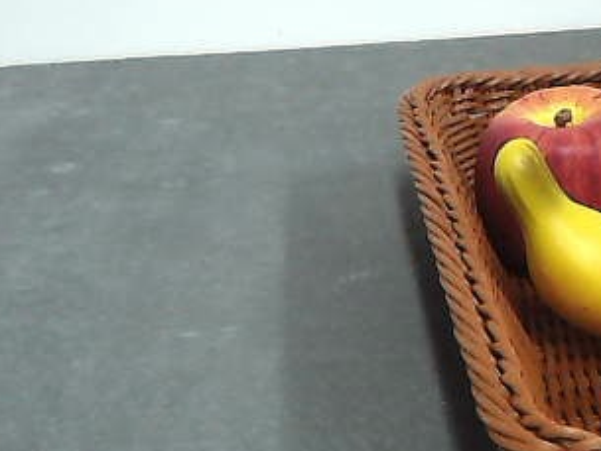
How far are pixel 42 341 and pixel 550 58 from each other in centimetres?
44.6

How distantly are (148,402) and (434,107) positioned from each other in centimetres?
19.5

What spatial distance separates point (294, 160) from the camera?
1.743 ft

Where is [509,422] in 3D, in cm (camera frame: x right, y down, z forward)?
(5.3, 5.0, 22.1)

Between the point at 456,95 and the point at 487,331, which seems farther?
the point at 456,95

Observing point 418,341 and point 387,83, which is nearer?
point 418,341

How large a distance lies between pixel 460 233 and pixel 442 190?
36 millimetres

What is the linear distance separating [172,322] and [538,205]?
171 millimetres

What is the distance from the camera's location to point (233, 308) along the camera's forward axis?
1.289 ft

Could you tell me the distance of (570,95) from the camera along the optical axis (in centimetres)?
37.0

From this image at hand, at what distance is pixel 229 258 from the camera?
0.43 meters

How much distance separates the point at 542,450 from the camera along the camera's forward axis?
0.21 metres

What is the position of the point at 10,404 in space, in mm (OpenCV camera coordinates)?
(-111, 69, 343)

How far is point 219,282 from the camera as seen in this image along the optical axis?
0.41 metres

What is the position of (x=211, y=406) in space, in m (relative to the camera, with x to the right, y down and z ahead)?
(-0.033, 0.068, 0.333)

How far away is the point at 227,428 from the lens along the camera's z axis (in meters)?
0.32

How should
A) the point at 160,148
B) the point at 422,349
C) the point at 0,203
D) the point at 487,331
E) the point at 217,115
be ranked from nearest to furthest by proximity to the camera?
the point at 487,331 → the point at 422,349 → the point at 0,203 → the point at 160,148 → the point at 217,115

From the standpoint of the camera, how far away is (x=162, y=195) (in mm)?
501

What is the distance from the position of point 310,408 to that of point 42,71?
0.48 metres

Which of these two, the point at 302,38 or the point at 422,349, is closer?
the point at 422,349

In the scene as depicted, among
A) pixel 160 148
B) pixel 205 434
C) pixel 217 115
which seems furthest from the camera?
pixel 217 115

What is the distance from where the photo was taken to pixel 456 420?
0.32 m

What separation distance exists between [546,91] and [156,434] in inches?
8.30
